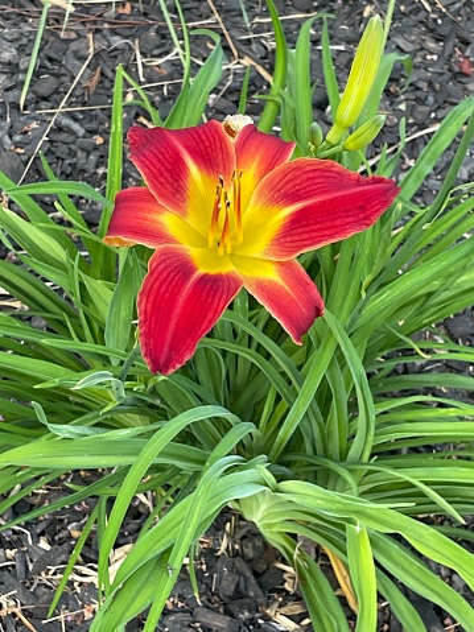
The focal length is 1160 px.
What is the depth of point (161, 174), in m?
0.54
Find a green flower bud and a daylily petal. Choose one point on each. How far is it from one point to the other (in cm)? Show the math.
Green flower bud: at (361, 74), depth ~ 52.1 cm
Daylily petal: at (310, 207), depth ~ 52.8 cm
Offset across the image ~ 6.3 cm
Depth offset = 52.8 - 52.1 = 0.7 cm
Distance = sqrt(offset across the image**2 + depth offset**2) = sqrt(6.3**2 + 0.7**2) = 6.3 cm
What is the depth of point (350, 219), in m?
0.51
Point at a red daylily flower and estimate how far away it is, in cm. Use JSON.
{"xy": [231, 227], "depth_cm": 54.2}
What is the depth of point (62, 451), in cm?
55.4
